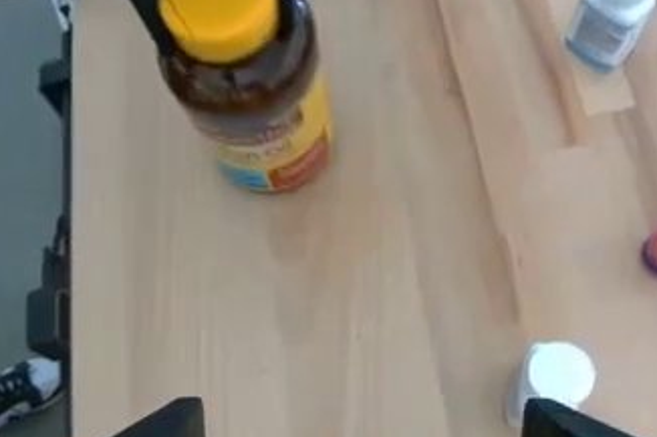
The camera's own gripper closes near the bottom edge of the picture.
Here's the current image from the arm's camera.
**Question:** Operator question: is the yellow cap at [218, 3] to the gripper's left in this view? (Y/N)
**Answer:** Y

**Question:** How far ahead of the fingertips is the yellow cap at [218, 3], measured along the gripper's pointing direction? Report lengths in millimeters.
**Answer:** 175

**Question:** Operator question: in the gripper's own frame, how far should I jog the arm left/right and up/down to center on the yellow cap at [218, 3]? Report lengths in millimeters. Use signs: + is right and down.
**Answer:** [-46, -79]

